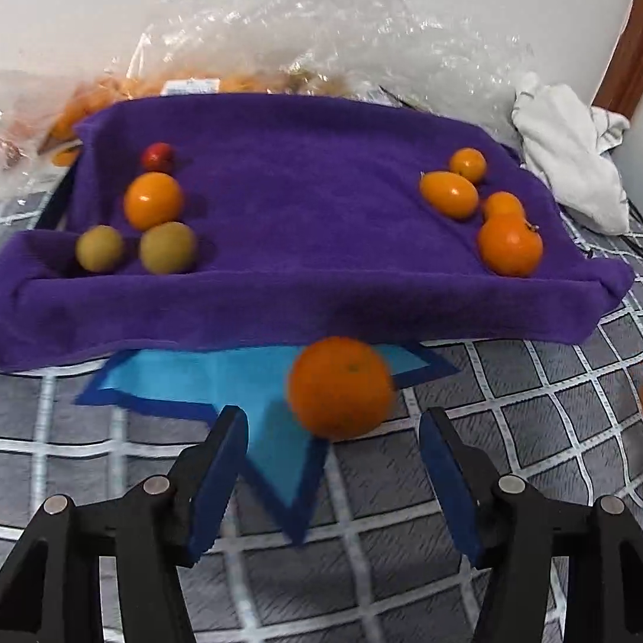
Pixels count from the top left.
the orange located at (341,391) measured width: 4 centimetres
farthest of the brownish-yellow fruit located at (167,248) and the purple towel: the purple towel
